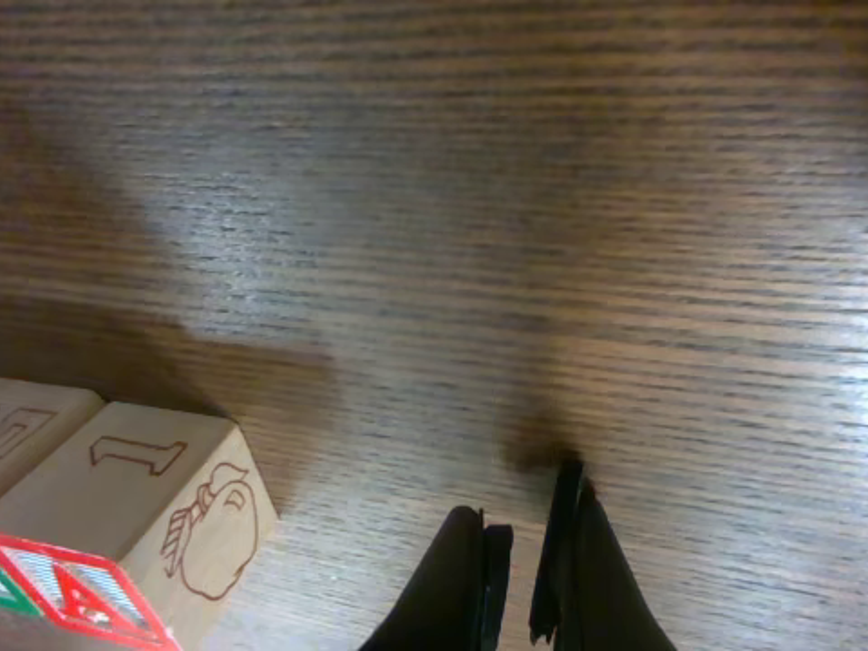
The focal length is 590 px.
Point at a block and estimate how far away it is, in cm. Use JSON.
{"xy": [123, 534], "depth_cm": 9.0}
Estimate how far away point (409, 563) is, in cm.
12.2
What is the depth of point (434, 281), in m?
0.080
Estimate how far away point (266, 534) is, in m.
0.121
